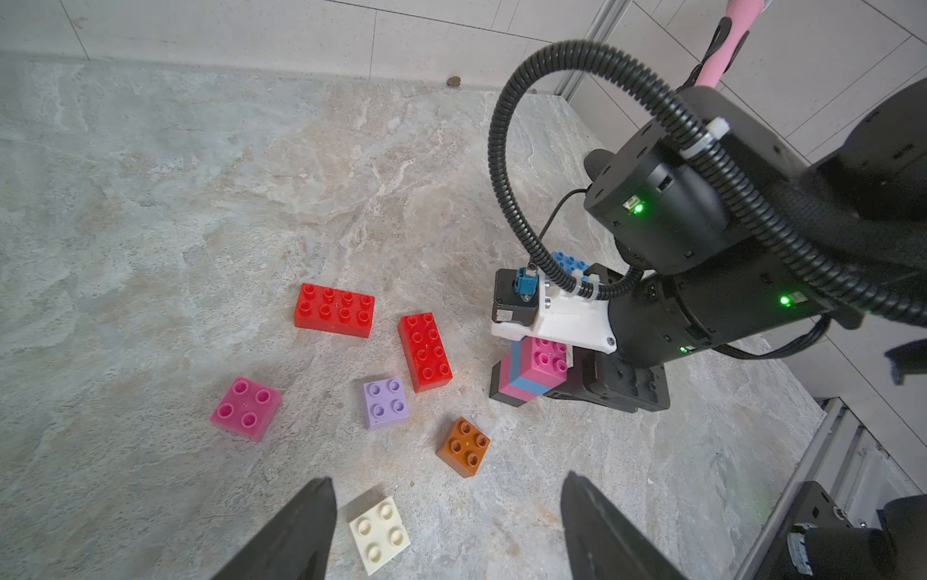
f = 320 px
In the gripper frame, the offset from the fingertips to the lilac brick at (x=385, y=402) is 0.050 meters left, 0.088 meters down and 0.128 meters forward.
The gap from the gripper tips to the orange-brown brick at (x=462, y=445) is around 0.167 meters.
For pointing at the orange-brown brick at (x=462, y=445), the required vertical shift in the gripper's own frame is down.
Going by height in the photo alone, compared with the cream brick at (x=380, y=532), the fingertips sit higher.
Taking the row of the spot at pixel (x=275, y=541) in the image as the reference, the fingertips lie above it.
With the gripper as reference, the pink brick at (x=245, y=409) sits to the left.
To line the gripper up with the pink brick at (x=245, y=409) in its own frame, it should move 0.138 meters left and 0.070 meters down.
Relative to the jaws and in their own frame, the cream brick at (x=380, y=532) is 0.046 meters left, 0.132 meters down and 0.063 meters forward.
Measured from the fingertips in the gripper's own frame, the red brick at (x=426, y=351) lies 0.021 meters left, 0.075 meters down and 0.172 meters forward.
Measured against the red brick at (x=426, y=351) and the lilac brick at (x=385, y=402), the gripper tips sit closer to the lilac brick.
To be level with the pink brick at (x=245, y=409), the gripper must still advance 0.103 meters.
